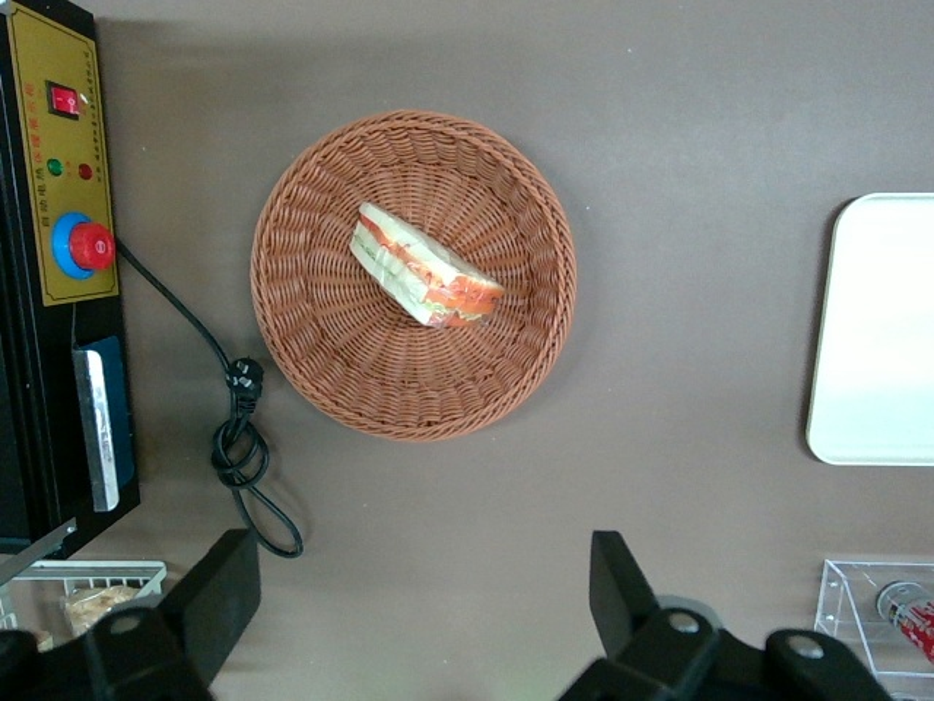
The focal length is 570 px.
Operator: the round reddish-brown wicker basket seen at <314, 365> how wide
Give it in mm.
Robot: 291
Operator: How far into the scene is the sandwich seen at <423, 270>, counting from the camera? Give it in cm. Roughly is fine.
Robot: 44
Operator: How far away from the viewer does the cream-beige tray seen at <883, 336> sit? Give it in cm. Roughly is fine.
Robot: 54
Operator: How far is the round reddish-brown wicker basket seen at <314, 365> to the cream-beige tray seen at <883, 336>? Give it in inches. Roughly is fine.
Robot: 22
